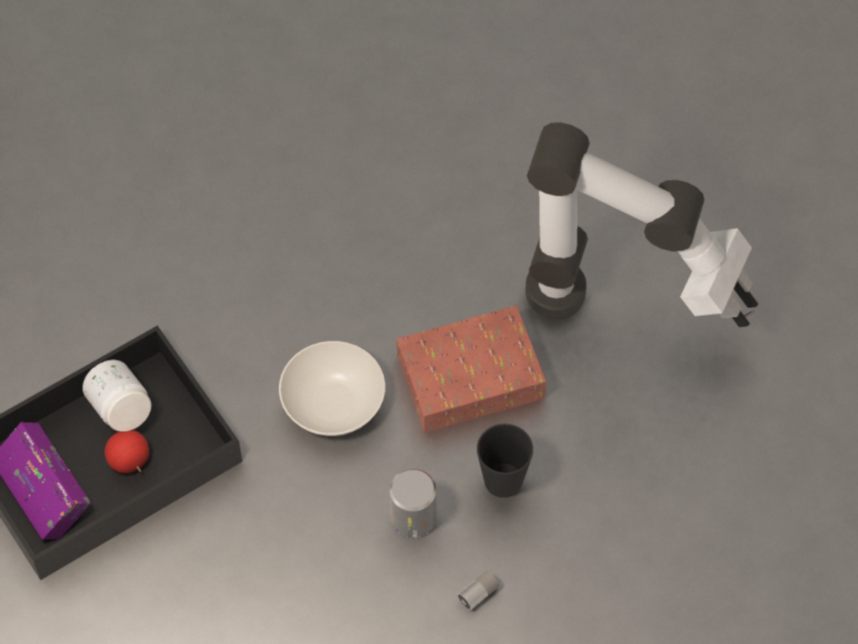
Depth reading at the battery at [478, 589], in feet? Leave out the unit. 12.3
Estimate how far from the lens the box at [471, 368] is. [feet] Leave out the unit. 12.8
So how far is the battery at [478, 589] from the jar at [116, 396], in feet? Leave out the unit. 2.2
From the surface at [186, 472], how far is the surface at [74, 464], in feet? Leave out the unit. 0.7
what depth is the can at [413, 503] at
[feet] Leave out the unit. 12.3
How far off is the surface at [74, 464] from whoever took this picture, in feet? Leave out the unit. 12.8
